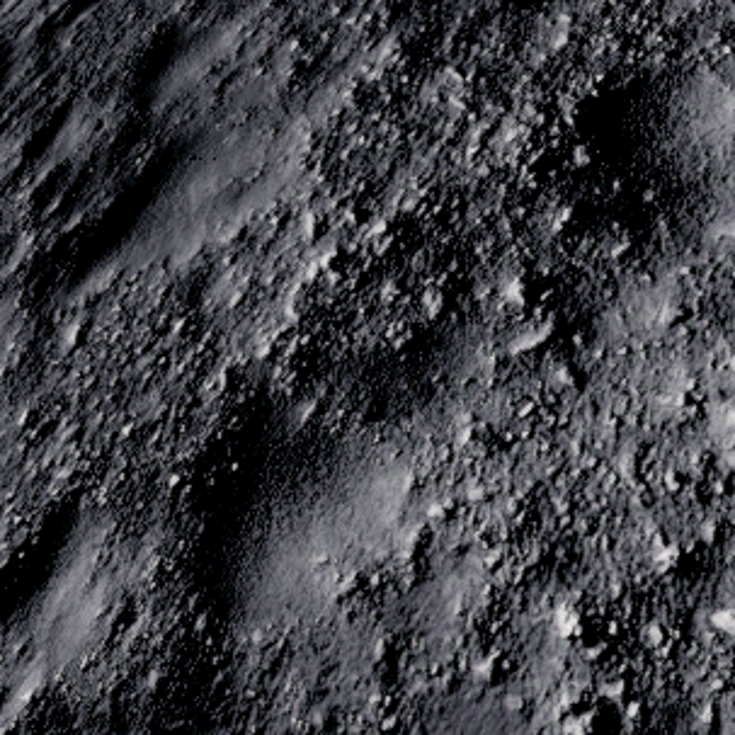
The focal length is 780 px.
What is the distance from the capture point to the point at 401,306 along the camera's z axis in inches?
133

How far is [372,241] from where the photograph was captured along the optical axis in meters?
3.72

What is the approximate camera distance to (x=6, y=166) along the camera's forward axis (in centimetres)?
637

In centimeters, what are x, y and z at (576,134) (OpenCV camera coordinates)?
(89, -101, 348)

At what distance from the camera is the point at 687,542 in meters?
2.32

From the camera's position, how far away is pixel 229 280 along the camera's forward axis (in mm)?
4079

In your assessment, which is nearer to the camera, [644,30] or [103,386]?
[644,30]

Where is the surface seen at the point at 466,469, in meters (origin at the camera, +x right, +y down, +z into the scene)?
(0.34, 0.37, 2.79)

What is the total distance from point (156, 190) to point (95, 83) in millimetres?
2101

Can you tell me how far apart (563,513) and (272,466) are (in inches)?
48.4

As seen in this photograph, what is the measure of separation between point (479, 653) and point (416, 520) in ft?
1.72

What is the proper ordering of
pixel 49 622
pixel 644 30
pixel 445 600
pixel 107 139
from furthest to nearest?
pixel 107 139, pixel 644 30, pixel 49 622, pixel 445 600

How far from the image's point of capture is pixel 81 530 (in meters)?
3.54

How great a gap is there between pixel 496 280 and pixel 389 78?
1.78 metres

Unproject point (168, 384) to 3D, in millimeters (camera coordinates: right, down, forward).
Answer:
(-1010, 88, 3833)

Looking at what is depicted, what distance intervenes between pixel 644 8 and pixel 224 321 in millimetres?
2463

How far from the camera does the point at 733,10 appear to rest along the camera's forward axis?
3.45 meters

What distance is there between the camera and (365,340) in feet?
11.1

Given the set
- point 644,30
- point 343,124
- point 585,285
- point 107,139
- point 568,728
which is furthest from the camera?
point 107,139

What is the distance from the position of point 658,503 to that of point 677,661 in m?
0.47

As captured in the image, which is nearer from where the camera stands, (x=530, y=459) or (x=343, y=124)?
(x=530, y=459)

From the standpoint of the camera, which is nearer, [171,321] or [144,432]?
[144,432]

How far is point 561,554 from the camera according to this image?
246cm
